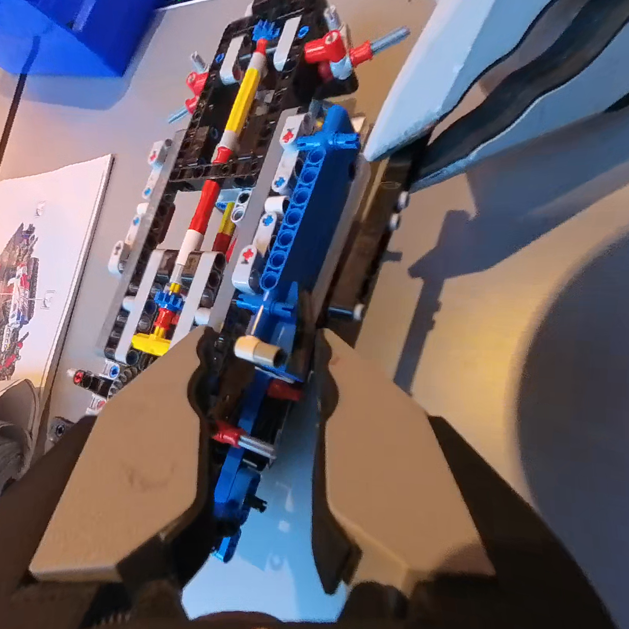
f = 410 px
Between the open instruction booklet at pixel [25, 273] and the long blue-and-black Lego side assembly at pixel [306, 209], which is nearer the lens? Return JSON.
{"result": "long blue-and-black Lego side assembly"}
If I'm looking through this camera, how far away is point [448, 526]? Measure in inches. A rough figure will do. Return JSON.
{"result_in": 3}
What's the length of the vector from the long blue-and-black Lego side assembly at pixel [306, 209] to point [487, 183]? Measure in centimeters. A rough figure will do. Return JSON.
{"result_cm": 9}
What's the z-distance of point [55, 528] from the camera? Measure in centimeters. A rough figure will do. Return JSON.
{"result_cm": 6}
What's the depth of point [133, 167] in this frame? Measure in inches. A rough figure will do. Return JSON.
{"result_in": 13}
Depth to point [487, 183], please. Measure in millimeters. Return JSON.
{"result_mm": 202}
